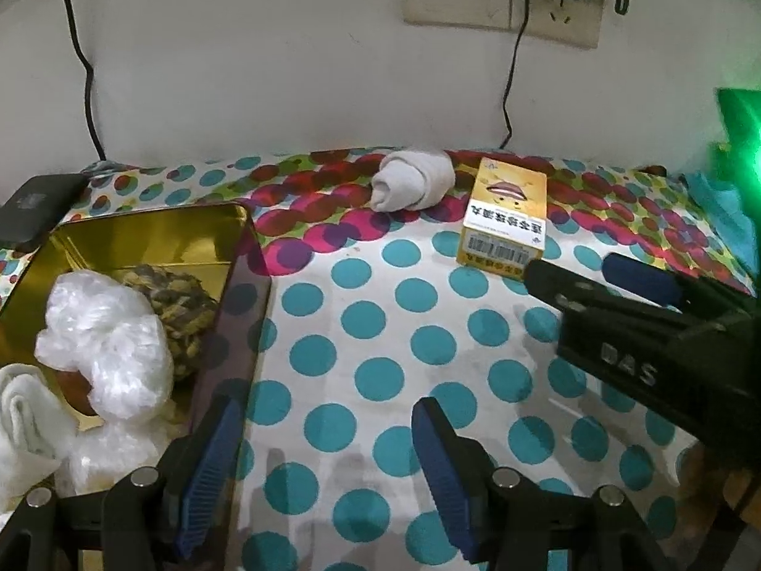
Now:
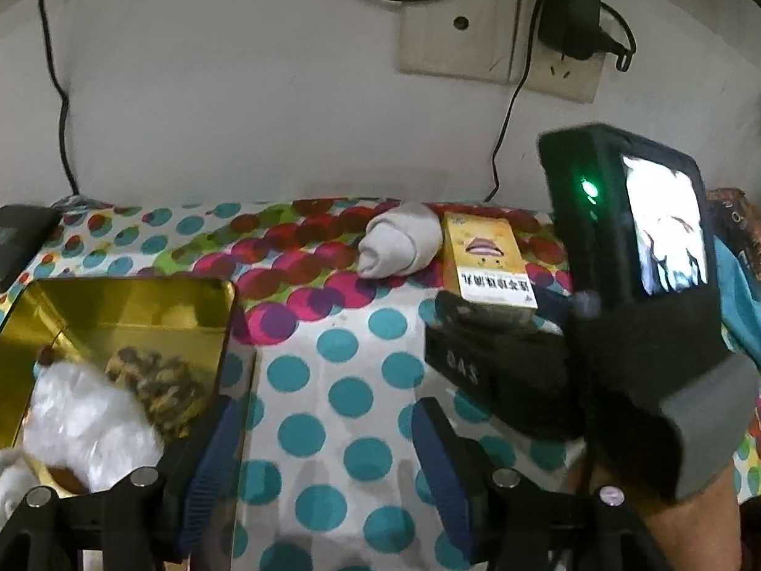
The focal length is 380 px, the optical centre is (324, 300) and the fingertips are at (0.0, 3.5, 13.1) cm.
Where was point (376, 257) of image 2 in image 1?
[387, 190]
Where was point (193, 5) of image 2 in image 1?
out of view
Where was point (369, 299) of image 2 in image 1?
[383, 232]
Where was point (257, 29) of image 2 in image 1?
out of view
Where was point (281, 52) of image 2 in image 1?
[289, 12]
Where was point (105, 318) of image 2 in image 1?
[128, 258]
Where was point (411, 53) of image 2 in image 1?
[413, 5]
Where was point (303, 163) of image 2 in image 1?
[319, 115]
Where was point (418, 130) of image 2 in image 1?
[427, 78]
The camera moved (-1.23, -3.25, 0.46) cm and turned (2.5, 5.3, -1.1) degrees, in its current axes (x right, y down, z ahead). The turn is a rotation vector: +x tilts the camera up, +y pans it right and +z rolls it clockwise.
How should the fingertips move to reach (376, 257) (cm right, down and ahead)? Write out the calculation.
Same point in image 1: (387, 190)
Lens distortion: too large to triangulate
Estimated depth ≈ 23.0 cm
Right of the camera = (x - centre x) * depth / focal length = (376 - 324) * 23.0 / 380 = 3.1 cm
Down from the camera = (y - centre y) * depth / focal length = (257 - 300) * 23.0 / 380 = -2.6 cm
From the fingertips = (right, down, depth) - fingertips = (3.1, -2.6, 23.0) - (0.0, 3.5, 13.1) = (3.1, -6.1, 9.9) cm
Would the fingertips close on that exact spot? no
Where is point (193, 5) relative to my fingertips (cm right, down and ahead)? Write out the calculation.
Same point in image 1: out of view, so can't triangulate
Estimated depth ≈ 19.4 cm
Right of the camera ≈ -9.1 cm
Down from the camera ≈ -20.5 cm
From the fingertips = (right, down, depth) - fingertips = (-9.1, -20.5, 19.4) - (0.0, 3.5, 13.1) = (-9.1, -24.0, 6.3) cm
Would the fingertips close on that exact spot? no
